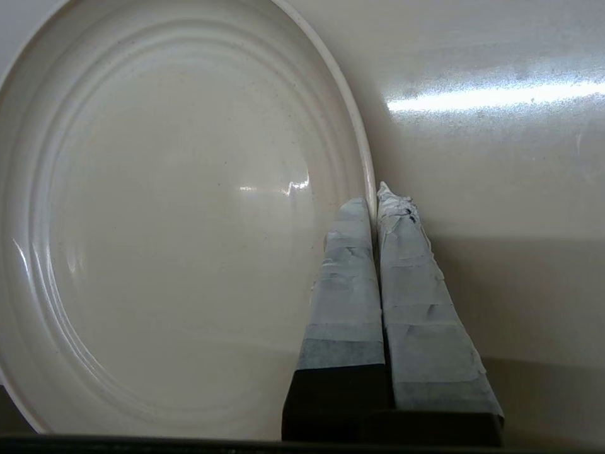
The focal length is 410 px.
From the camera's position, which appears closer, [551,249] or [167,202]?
[551,249]

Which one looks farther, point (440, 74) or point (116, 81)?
point (116, 81)

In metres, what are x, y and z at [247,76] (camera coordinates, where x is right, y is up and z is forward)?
(-0.022, 0.062, 0.169)

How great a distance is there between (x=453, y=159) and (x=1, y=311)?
0.217m

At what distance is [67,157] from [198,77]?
0.264 ft

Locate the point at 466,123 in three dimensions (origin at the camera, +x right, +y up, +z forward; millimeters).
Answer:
(59, 37, 139)

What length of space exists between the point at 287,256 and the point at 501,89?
10.1 centimetres

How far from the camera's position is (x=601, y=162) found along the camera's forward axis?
121 mm

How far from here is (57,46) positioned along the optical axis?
0.628ft

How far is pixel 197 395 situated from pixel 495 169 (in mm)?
156

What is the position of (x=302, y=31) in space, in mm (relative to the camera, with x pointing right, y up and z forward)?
(0, 73, 151)

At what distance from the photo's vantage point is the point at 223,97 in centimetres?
17.5

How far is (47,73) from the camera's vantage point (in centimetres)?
19.6

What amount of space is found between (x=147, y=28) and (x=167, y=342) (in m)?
0.141

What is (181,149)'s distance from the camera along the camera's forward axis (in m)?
0.184

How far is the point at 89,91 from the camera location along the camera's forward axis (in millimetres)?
199

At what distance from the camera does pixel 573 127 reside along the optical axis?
12.4 cm

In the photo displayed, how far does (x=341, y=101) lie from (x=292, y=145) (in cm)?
2.7

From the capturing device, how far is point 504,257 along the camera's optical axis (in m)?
0.137

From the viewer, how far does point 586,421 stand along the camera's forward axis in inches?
5.10

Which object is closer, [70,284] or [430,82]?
[430,82]
